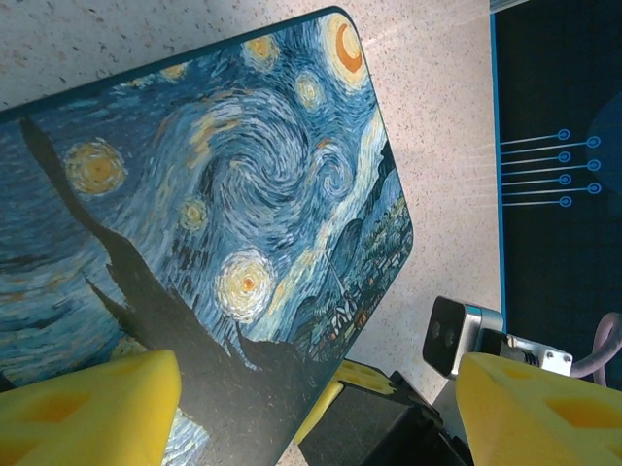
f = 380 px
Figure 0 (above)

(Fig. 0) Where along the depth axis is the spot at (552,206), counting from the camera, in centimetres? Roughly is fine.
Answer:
around 64cm
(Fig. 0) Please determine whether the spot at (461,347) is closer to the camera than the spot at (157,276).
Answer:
no
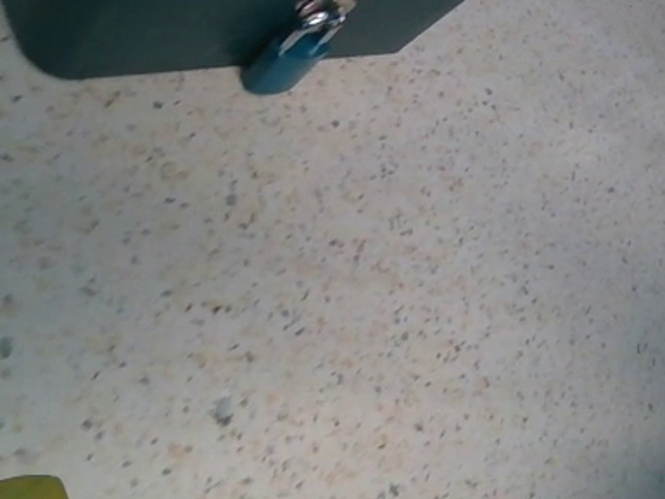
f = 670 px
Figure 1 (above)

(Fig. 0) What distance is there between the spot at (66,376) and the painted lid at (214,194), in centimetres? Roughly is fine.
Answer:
around 6cm
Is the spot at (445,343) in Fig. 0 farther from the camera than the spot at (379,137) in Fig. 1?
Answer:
no
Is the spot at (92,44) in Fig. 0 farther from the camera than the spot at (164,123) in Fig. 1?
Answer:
no
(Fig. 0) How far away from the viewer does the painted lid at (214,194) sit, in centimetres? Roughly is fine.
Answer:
around 11cm
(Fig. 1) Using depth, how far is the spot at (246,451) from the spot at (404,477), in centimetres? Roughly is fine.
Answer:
around 7cm
